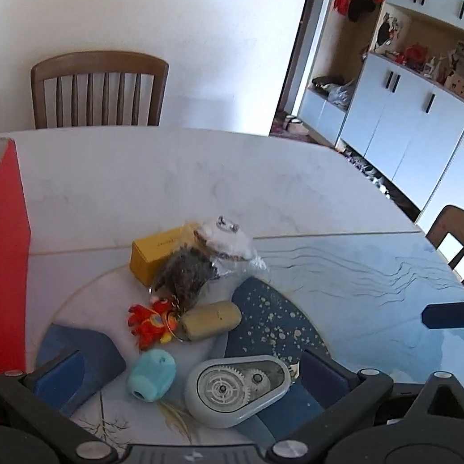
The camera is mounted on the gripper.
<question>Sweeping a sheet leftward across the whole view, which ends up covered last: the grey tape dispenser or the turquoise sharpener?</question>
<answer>the turquoise sharpener</answer>
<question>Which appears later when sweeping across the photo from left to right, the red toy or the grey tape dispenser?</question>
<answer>the grey tape dispenser</answer>
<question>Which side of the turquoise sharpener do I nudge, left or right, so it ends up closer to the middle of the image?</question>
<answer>left</answer>
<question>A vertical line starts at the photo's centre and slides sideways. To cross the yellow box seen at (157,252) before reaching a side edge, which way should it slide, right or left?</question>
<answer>left</answer>
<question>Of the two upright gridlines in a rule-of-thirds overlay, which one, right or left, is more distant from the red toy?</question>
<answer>right</answer>
